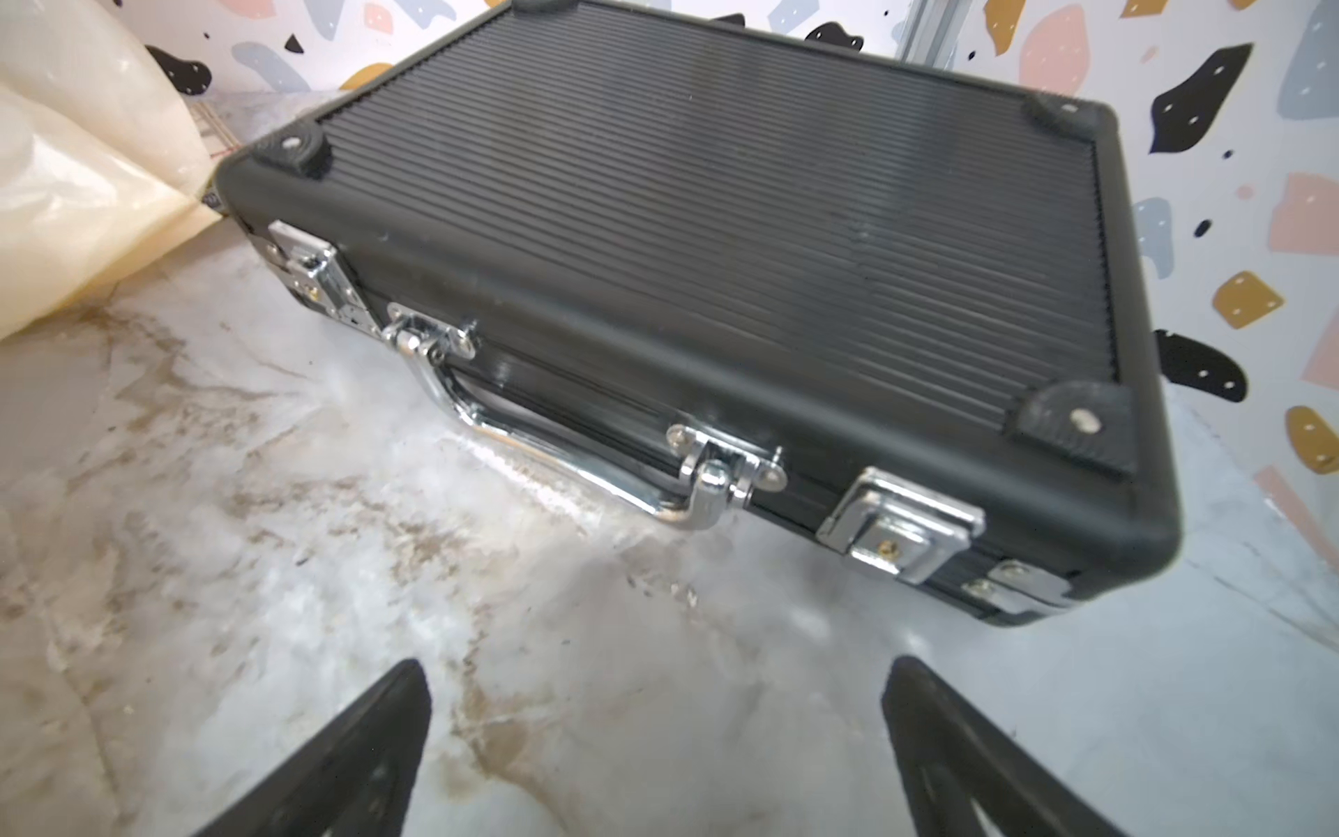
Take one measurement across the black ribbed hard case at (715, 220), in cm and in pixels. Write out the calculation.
Actual size ≈ 28.0 cm
Edge pixels: (383, 76), (1163, 414)
Size in the image = √((1163 - 383)² + (414 - 76)²) = 850 px
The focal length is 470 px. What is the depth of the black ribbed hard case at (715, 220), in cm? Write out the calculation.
Distance = focal length × actual size / size in the image = 470 × 28.0 / 850 = 15.5 cm
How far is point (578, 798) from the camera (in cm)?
12.1
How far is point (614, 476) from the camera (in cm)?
15.9
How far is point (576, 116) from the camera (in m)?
0.180
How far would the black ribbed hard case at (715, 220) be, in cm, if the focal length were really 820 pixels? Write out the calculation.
Distance = focal length × actual size / size in the image = 820 × 28.0 / 850 = 27.0 cm
